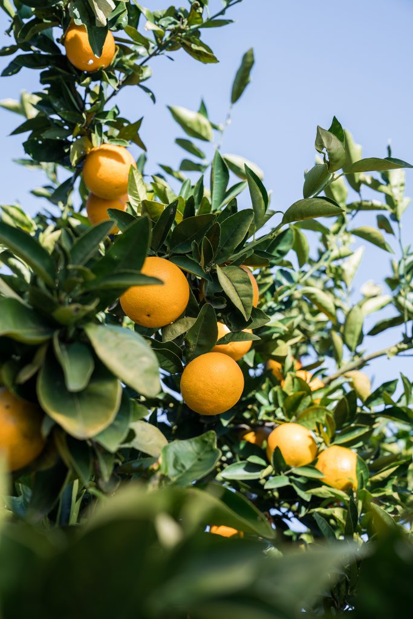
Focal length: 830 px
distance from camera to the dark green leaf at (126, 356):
65.1 centimetres
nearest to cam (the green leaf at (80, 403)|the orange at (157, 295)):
The green leaf
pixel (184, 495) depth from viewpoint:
63.1 centimetres
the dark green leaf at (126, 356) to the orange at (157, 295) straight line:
22.3 centimetres
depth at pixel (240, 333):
93.6 centimetres
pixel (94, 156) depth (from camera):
121.0 centimetres
